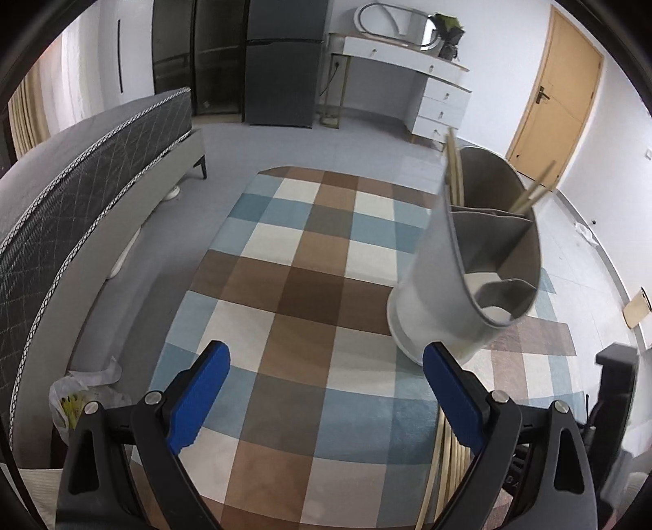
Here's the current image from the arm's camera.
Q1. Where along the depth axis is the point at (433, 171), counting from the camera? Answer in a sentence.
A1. Seen from the camera, the point at (433, 171) lies at a depth of 1.35 m.

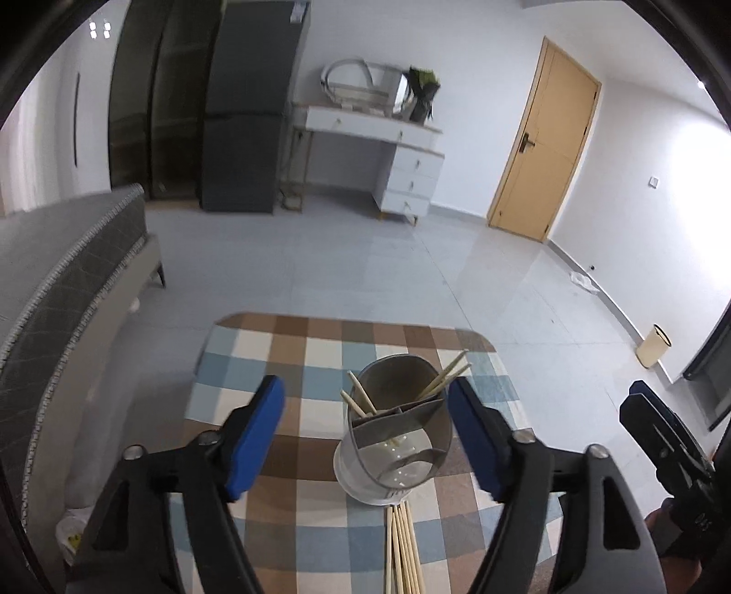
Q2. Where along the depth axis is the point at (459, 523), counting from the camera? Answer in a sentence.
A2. Seen from the camera, the point at (459, 523) lies at a depth of 0.29 m.

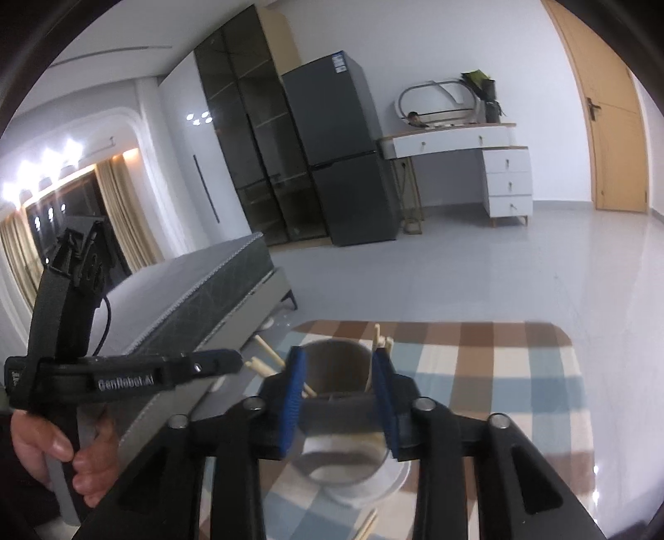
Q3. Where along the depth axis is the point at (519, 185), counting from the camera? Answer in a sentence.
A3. Seen from the camera, the point at (519, 185) lies at a depth of 1.28 m.

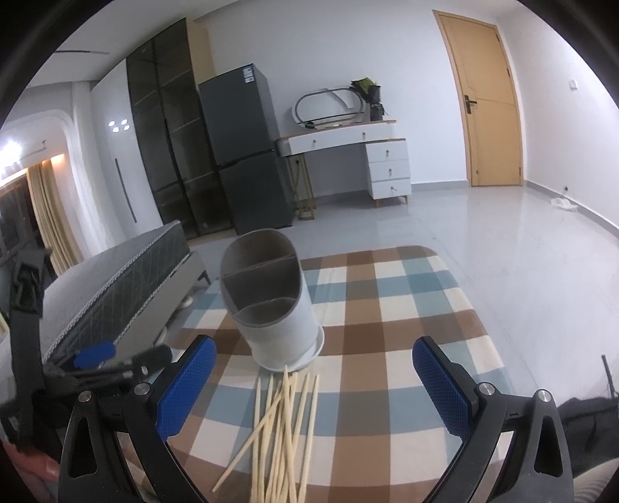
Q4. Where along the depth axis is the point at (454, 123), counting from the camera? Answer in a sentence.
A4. Seen from the camera, the point at (454, 123) lies at a depth of 1.80 m.

